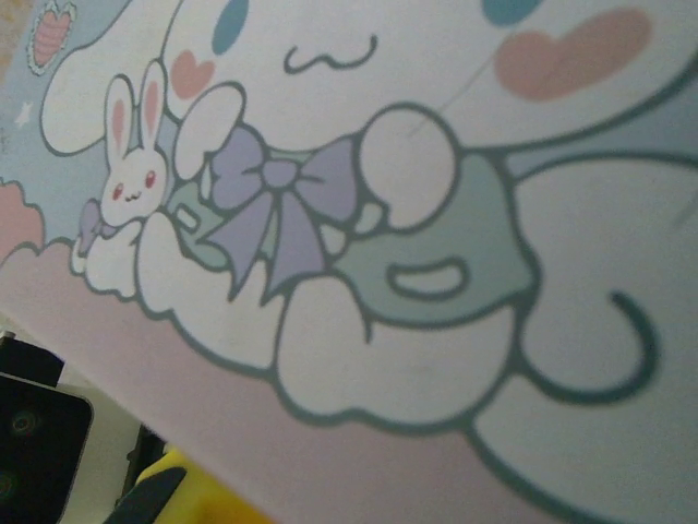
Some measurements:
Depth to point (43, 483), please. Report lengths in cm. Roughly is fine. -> 13
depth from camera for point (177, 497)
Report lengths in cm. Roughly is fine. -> 6
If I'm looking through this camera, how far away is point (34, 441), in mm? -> 134
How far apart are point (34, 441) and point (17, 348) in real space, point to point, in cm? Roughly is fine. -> 3
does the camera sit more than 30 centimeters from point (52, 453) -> Nope
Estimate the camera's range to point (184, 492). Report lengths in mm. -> 58
